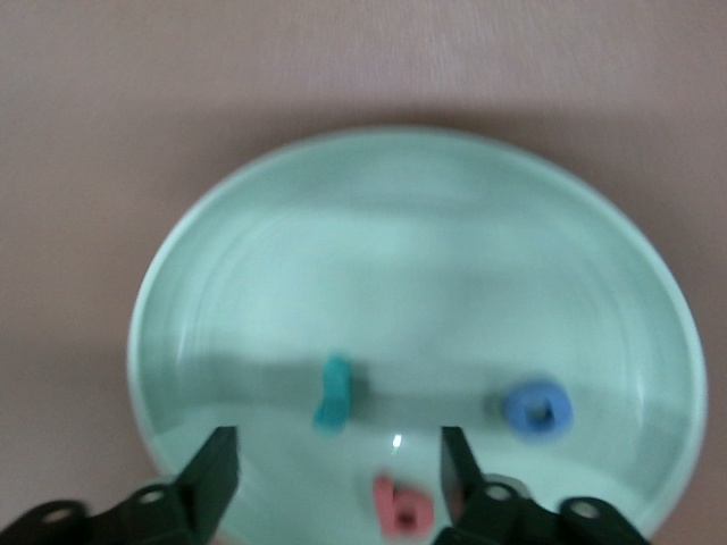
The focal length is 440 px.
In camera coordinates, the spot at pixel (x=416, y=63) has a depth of 5.3 inches.
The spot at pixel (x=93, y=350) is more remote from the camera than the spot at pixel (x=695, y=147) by 2.2 inches.
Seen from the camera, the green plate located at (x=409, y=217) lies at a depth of 5.7 inches.
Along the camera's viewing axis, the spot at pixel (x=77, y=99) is 6.0 inches out.
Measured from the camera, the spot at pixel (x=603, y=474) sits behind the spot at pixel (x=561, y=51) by 1.4 inches.
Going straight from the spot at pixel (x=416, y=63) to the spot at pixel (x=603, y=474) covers 6.4 inches.
